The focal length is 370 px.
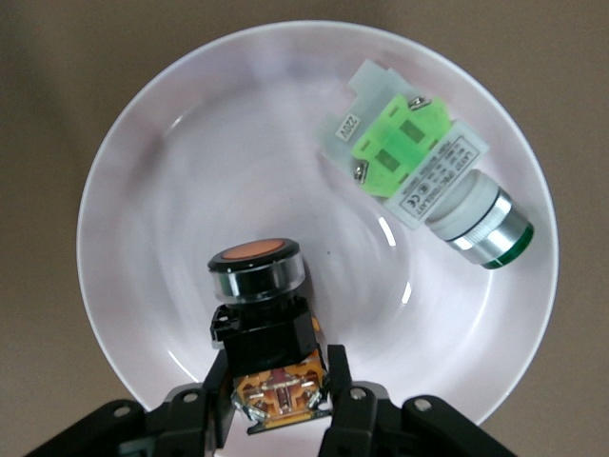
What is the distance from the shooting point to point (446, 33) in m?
0.137

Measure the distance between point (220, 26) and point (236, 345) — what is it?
12.1 cm

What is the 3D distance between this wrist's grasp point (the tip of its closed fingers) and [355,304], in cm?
4.2

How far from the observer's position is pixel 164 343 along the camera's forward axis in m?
0.167

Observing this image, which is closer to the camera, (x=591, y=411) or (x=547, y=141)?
(x=547, y=141)

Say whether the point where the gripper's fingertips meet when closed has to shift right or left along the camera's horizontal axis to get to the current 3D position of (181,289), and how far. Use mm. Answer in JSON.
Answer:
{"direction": "left", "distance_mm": 45}

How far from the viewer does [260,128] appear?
14.5cm

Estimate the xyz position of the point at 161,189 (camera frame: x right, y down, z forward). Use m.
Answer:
(-0.060, -0.017, 0.152)

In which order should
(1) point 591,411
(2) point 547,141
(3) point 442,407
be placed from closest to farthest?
(3) point 442,407 < (2) point 547,141 < (1) point 591,411

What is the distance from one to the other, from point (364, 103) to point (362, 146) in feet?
0.053

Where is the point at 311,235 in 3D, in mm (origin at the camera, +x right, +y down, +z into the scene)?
(2, 2, 155)

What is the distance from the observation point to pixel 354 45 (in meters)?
0.128

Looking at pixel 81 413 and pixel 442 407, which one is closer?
pixel 442 407

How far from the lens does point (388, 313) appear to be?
0.522 ft

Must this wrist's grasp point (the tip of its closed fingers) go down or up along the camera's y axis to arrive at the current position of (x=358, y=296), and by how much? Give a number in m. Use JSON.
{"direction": "up", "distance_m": 0.031}

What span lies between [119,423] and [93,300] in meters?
0.066

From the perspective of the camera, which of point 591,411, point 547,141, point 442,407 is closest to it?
point 442,407

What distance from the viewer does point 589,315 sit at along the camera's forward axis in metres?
0.157

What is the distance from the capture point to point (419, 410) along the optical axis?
0.105 meters

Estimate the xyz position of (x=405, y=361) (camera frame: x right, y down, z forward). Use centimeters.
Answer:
(4.4, 5.8, 16.2)

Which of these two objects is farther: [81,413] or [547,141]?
[81,413]

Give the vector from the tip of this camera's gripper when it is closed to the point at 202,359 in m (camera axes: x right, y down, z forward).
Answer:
(-0.037, 0.000, 0.005)

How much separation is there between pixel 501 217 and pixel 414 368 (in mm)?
79

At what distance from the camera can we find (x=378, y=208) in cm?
15.0

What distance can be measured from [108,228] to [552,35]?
18.8 cm

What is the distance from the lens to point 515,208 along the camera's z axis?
0.124m

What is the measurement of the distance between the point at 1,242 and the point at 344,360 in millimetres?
164
